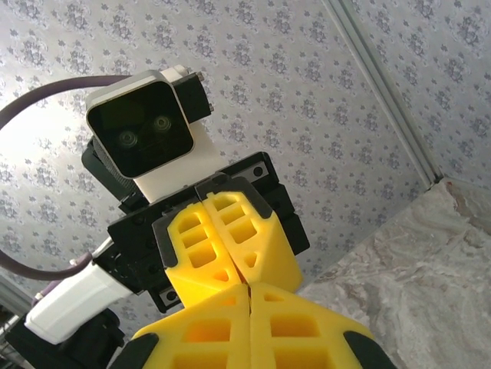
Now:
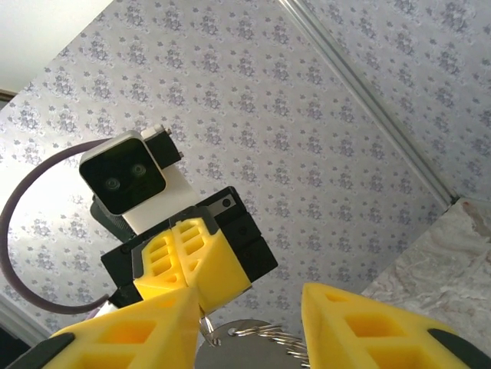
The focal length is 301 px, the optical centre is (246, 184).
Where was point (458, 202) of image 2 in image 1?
[441, 181]
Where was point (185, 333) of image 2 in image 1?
on the gripper
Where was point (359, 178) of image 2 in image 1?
[349, 149]
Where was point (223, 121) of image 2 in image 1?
[214, 72]
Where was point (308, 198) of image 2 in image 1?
[295, 164]
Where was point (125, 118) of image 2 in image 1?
[103, 55]
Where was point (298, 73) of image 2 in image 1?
[301, 27]
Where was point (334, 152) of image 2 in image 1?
[328, 119]
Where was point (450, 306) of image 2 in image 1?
[424, 280]
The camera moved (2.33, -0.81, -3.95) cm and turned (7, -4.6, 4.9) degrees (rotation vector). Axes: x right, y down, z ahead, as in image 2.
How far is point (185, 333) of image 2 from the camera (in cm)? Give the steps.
Match in image 1: it moves with the camera, so can't triangulate
Estimated depth: about 7.7 cm
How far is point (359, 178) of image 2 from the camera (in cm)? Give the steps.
Match in image 1: (349, 149)
Lens distortion: small
Without the rotation = (349, 149) rotated by (-7, 4.6, -4.9) degrees = (374, 176)
Shift in x = 374 - 359 = 15 px
Pixels from centre = 374 - 246 = 128 px
Depth = (focal length * move right - pixels from centre * move ahead) / shift = (301 * 2.33 - 128 * (-3.95)) / 15 = (701.33 - (-505.6)) / 15 = 1206.93 / 15 = 80.5 cm
